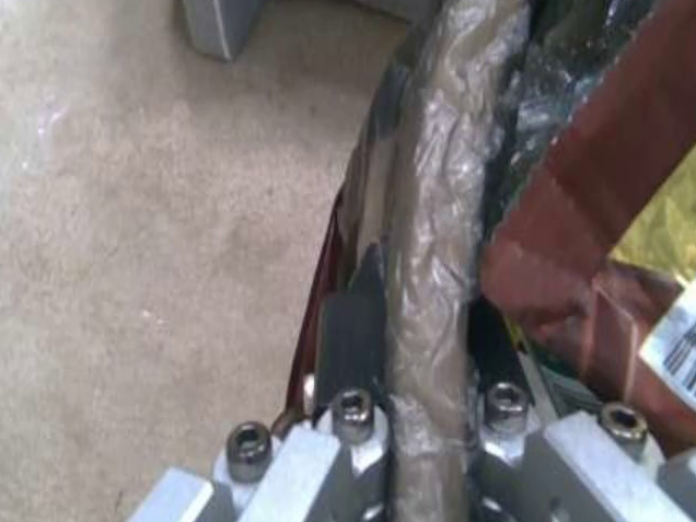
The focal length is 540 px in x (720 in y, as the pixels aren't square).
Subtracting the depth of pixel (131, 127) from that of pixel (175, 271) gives -74 mm.
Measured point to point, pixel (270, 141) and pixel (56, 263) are 218 mm apart.
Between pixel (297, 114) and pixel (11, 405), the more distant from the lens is pixel (297, 114).
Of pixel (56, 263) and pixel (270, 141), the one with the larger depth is pixel (270, 141).
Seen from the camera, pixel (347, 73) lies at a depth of 603 mm.
